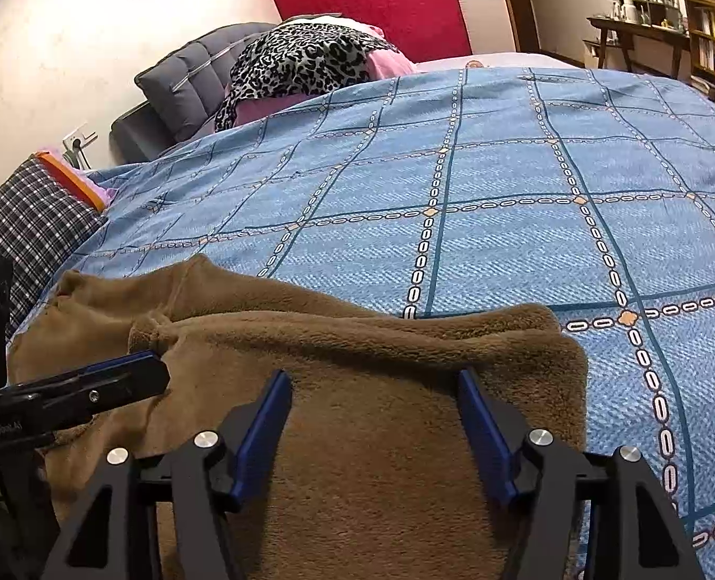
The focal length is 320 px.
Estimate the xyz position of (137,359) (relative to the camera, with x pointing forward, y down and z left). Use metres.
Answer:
(0.125, 0.032, 0.105)

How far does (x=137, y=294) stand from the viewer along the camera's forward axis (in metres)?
0.28

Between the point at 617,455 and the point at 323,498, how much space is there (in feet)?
0.28

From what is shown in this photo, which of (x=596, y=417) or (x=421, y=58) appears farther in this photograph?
(x=421, y=58)

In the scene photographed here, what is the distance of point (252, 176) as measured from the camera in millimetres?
457

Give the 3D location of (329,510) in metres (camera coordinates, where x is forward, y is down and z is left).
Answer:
(0.084, 0.069, 0.009)

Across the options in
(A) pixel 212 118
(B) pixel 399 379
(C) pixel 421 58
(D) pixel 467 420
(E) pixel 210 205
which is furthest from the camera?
(C) pixel 421 58

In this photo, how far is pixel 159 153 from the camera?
1136mm

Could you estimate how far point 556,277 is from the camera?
0.17 m

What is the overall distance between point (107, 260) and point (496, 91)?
703 millimetres

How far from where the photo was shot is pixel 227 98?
3.798 feet

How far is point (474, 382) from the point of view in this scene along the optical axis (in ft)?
0.31

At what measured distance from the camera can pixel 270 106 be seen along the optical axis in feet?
3.02

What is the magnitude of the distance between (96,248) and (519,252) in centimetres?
70.3

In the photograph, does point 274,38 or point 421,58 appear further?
point 421,58

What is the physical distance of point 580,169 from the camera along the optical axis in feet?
0.79

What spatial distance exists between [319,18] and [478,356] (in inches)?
88.15

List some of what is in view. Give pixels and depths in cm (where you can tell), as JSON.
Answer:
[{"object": "pants", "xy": [374, 328]}, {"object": "leopard-print cloth", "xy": [299, 65], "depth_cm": 84.6}]
